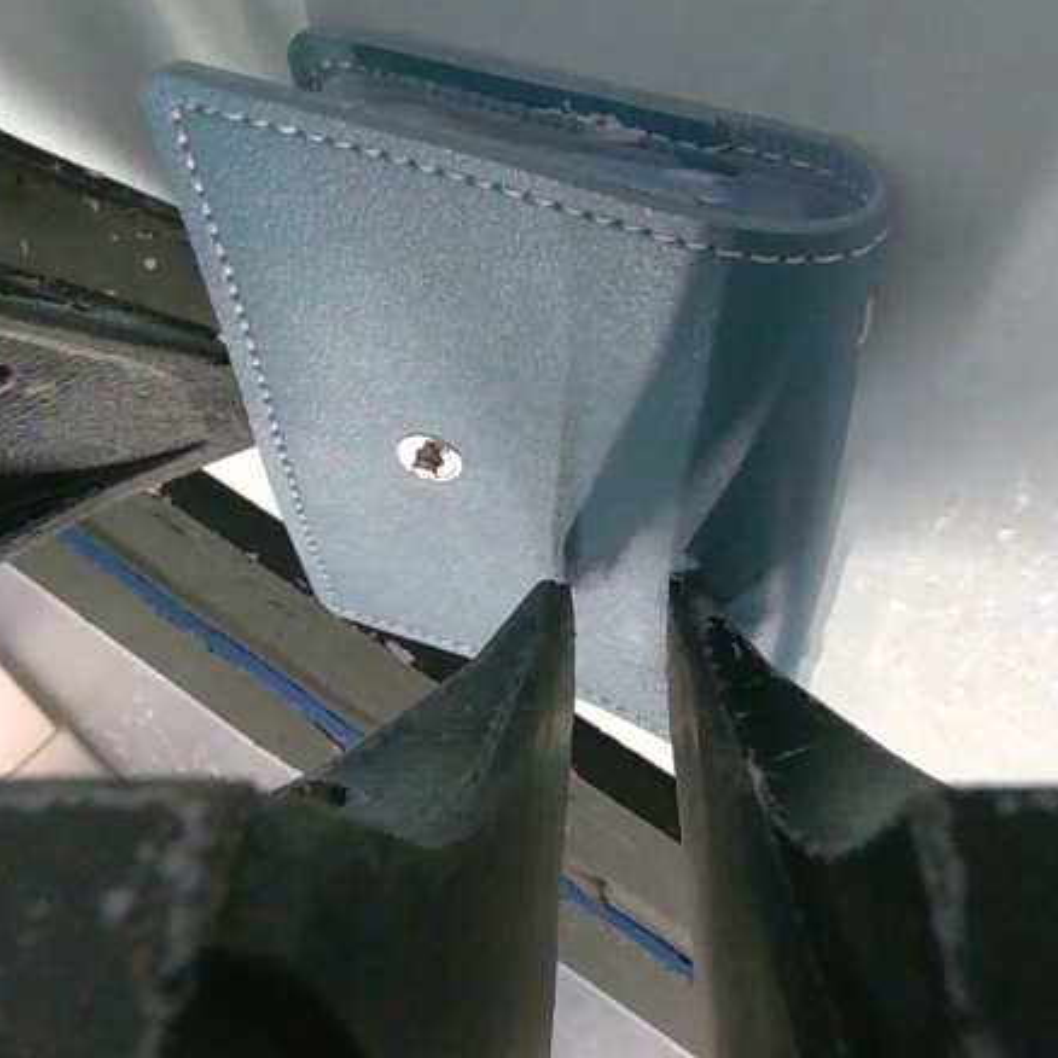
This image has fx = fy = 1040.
Which is nearer to the camera, would you say: the silver snap at (426,455) or the card holder at (542,266)?
The card holder.
